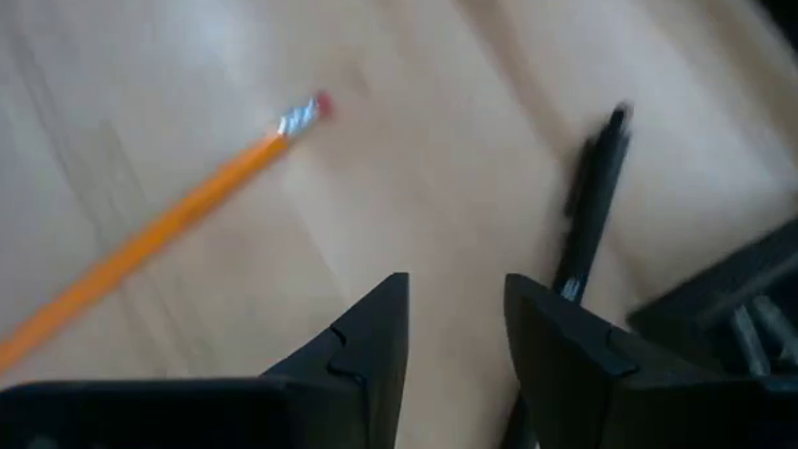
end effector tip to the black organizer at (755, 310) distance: 9.9 cm
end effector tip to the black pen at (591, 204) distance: 6.0 cm
